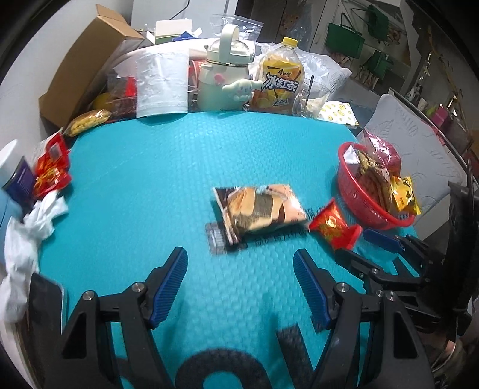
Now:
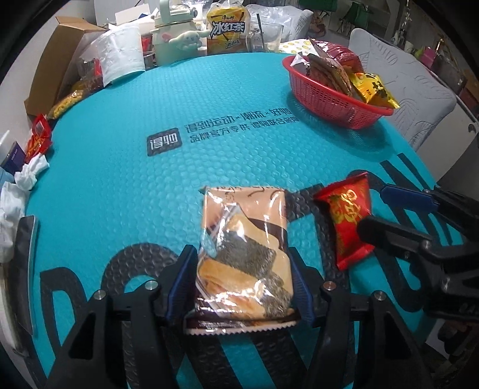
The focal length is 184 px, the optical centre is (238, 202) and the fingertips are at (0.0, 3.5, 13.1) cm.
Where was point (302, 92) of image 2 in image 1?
[347, 189]
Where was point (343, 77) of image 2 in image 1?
[389, 191]
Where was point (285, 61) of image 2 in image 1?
[339, 151]
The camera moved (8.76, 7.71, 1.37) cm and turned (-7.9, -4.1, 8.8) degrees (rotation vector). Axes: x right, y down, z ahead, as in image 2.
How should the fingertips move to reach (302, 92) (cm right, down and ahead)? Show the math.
In image 1: (347, 189)
Lens distortion: too large to triangulate
Depth by eye ≈ 19.6 cm
Right of the camera ≈ 8.2 cm
Down from the camera ≈ -14.3 cm
Offset = (right, down, depth) - fingertips = (8.2, -14.3, 19.6) - (0.0, 3.5, 13.1) = (8.2, -17.8, 6.5) cm
If I closed now, would that point be between the fingertips? no
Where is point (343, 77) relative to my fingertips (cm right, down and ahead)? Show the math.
In image 1: (389, 191)
Lens distortion: too large to triangulate
Depth by eye ≈ 15.4 cm
Right of the camera ≈ 12.5 cm
Down from the camera ≈ -15.0 cm
Offset = (right, down, depth) - fingertips = (12.5, -15.0, 15.4) - (0.0, 3.5, 13.1) = (12.5, -18.5, 2.3) cm
If I closed now, would that point be between the fingertips? no
